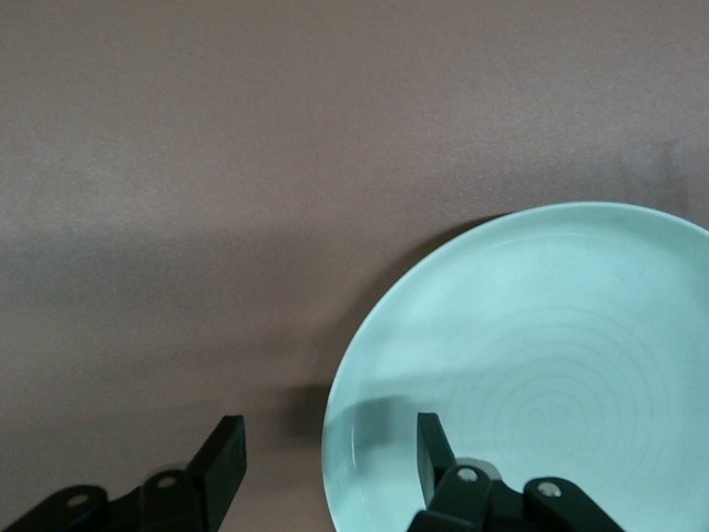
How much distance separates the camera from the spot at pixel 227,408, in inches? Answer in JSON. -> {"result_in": 6.8}
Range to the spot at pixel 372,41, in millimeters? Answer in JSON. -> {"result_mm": 153}
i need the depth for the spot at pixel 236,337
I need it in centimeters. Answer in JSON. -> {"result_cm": 16.7}
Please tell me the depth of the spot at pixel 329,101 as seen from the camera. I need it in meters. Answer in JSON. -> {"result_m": 0.156}
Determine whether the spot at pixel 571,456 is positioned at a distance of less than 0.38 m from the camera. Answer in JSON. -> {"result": true}
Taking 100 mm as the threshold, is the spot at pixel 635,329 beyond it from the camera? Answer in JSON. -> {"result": true}
